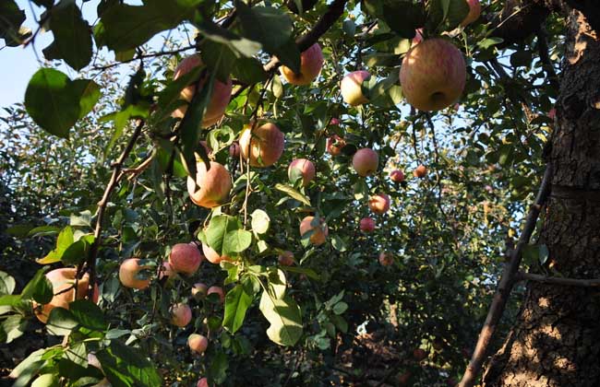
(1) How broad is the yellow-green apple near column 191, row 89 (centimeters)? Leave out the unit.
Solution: 7.3
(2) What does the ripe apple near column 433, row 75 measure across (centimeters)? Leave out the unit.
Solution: 7.7
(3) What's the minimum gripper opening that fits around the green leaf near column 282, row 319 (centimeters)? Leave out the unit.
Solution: 4.9
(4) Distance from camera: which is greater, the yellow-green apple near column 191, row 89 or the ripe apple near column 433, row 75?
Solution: ripe apple
